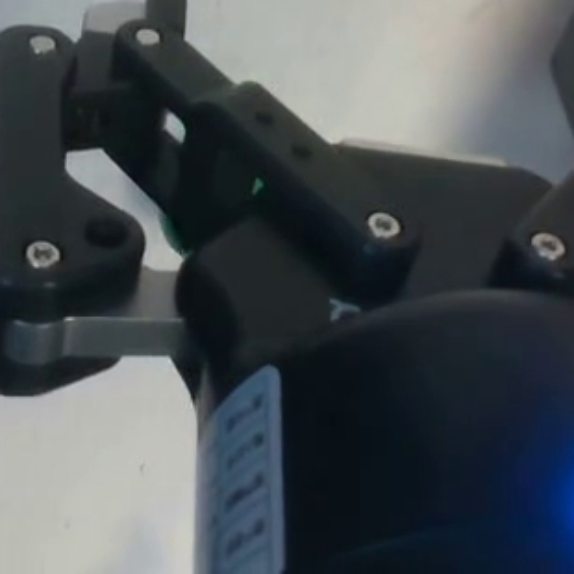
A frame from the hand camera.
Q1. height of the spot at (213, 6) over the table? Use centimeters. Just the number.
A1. 0.0

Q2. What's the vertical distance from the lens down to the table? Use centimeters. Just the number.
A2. 33.0

